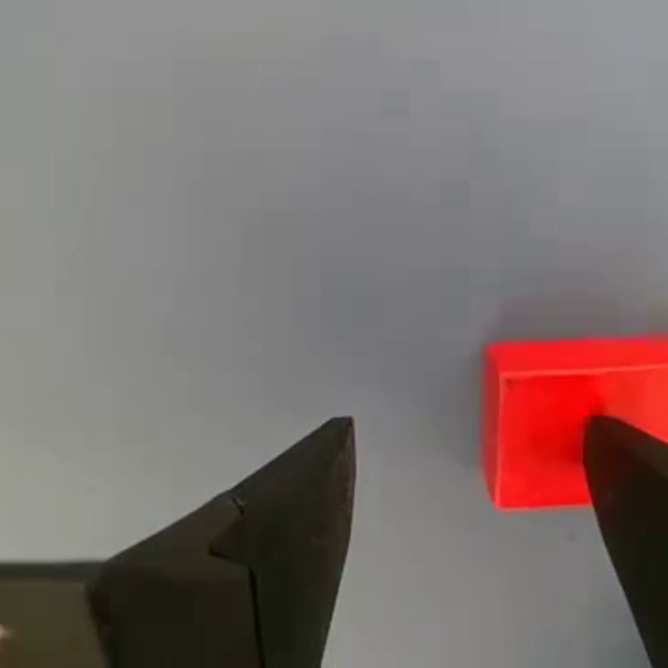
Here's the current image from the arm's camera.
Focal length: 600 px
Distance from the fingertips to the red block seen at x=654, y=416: 1.3 inches.
